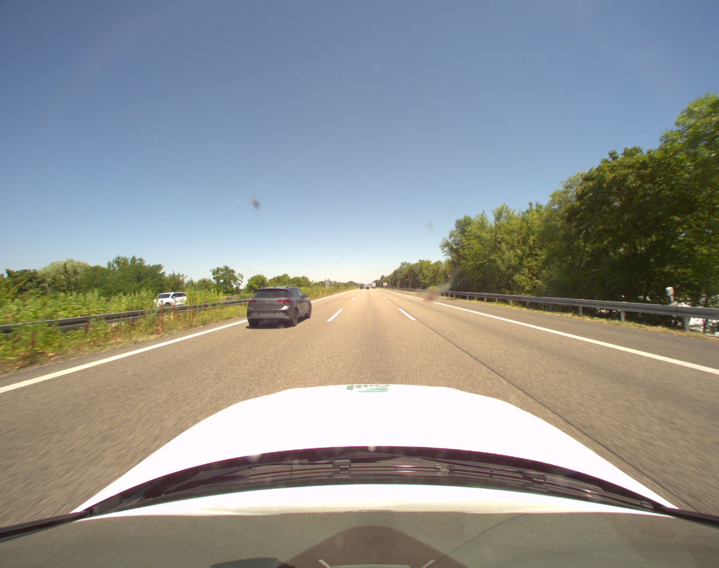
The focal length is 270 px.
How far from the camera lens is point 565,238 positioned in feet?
51.8

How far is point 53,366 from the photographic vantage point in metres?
5.43

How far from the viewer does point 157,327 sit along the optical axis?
10.4 meters

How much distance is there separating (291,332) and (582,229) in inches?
614

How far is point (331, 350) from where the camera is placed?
643 centimetres

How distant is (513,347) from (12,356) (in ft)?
36.1

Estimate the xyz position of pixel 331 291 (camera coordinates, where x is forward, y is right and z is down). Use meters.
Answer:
(51.03, -6.27, 1.79)

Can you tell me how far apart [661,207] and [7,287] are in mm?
47355

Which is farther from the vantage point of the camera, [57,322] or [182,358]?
[57,322]

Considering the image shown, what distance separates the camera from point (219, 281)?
206ft

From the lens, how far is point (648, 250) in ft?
38.8

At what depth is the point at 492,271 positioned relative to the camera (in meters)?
25.3

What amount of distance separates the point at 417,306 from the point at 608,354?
14083 millimetres

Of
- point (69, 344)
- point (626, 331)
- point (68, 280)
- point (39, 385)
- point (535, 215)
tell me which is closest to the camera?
point (39, 385)

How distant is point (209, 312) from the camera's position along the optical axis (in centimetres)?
1288

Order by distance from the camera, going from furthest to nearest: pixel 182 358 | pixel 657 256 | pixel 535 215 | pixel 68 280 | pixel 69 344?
pixel 68 280, pixel 535 215, pixel 657 256, pixel 69 344, pixel 182 358

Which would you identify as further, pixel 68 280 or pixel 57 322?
pixel 68 280

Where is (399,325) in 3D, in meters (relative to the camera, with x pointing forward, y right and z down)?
(10.42, 1.37, 1.64)

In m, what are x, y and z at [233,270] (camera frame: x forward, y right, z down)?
(61.86, -30.04, -2.64)

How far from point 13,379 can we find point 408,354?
23.8ft

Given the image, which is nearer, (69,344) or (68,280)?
(69,344)

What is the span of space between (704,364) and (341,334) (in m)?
7.77

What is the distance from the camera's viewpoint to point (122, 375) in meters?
4.78
